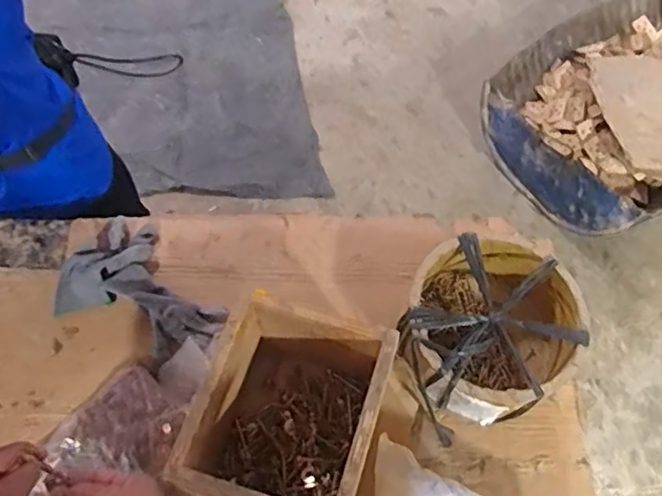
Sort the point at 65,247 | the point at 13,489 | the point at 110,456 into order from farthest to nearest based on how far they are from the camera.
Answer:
the point at 65,247
the point at 110,456
the point at 13,489

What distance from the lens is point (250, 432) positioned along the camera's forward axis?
736 mm

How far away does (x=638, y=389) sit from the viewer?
1.532m

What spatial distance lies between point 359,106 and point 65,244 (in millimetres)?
1231

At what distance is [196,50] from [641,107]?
1.376 meters

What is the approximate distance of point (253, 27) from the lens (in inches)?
81.14

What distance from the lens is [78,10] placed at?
1903 millimetres

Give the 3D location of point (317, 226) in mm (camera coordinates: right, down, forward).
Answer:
(-18, -31, 867)

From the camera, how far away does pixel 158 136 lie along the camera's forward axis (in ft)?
6.688

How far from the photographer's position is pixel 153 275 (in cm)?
83.9

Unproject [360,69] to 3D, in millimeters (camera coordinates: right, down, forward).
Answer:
(98, -583, 1984)

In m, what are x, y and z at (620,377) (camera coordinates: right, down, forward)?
(0.765, 0.343, 1.570)

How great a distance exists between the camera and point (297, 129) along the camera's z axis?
1.822 meters

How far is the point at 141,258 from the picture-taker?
82.9 centimetres

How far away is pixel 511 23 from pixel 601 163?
2.161 ft

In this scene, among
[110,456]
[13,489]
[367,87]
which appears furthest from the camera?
[367,87]

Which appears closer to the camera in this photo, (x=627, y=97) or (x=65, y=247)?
(x=65, y=247)

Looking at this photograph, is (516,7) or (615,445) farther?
(516,7)

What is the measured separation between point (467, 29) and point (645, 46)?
0.571 meters

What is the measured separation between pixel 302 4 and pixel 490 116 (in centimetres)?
77.4

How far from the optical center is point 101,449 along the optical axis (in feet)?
2.212

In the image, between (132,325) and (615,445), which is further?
(615,445)

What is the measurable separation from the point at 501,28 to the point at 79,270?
172.2cm
